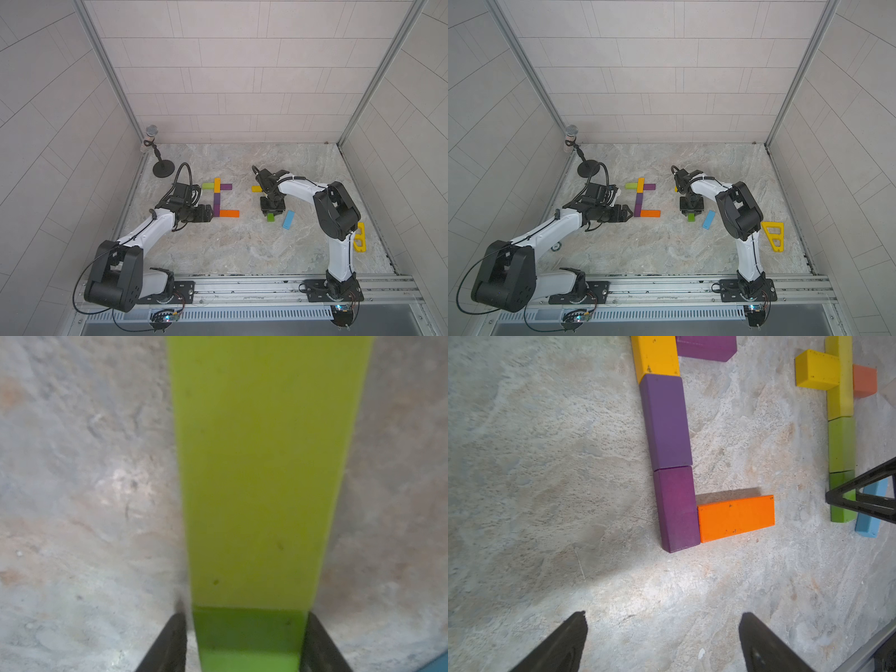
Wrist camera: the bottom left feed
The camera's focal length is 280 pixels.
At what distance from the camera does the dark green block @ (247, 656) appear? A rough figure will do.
8 cm.
